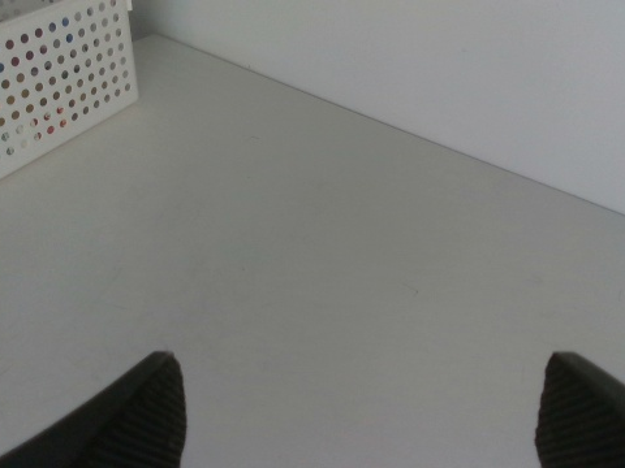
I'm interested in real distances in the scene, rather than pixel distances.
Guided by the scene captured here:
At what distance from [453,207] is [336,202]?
0.376 feet

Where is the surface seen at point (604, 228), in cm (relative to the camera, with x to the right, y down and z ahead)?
(27.4, -0.6, 54.6)

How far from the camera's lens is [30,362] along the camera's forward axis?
17.17 inches

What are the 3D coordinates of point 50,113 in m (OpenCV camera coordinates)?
(-0.265, -0.122, 0.609)

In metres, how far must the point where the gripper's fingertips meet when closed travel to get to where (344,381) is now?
0.313

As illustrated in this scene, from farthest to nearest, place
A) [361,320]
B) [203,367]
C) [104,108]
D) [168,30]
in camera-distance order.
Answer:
[168,30] > [104,108] > [361,320] > [203,367]

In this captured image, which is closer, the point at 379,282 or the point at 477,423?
the point at 477,423

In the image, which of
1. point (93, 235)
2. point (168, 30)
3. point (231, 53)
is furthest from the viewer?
point (168, 30)

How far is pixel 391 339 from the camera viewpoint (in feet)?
1.475

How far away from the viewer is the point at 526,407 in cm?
40.4

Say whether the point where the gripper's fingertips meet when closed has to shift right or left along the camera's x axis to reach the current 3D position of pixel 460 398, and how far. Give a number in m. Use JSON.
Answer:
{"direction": "right", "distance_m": 0.092}

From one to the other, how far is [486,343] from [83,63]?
481mm

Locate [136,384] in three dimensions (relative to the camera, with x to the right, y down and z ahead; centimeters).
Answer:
(-2.9, 2.5, 10.0)

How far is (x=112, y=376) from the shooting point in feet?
1.398

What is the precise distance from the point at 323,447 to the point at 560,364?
302mm

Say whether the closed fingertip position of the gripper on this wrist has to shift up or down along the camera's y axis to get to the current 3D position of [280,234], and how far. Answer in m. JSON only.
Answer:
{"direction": "up", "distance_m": 0.031}

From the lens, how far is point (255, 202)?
22.75 inches

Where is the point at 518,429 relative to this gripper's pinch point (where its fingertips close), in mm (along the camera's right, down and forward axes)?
(127, 100, 273)

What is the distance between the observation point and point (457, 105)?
61.1cm

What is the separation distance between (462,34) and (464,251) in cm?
21.1

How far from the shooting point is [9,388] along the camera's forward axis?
1.378 feet

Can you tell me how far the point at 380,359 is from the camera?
1.428ft

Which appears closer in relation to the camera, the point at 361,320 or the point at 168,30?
the point at 361,320

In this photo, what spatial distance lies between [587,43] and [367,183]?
0.234 metres

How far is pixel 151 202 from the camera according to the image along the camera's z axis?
57.7 centimetres

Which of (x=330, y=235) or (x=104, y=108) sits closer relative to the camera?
(x=330, y=235)

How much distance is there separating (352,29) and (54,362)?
43.9cm
